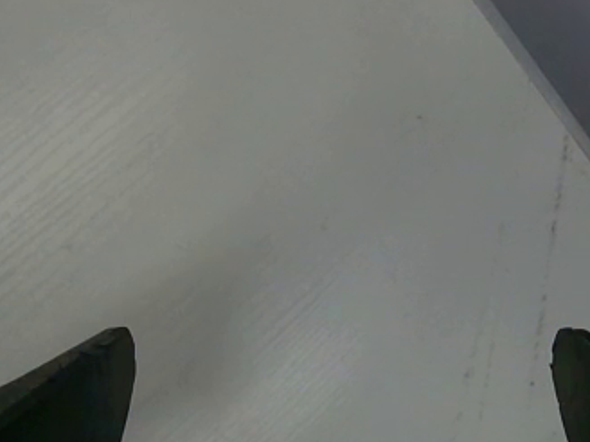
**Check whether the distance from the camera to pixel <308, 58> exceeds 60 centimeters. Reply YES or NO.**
NO.

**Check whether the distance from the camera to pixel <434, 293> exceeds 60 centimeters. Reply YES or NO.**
NO.

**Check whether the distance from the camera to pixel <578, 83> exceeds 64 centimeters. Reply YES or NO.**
NO.

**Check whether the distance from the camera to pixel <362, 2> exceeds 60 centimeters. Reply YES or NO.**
NO.

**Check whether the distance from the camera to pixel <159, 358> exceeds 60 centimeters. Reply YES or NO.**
NO.

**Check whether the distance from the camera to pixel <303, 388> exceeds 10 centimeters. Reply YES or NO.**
YES.

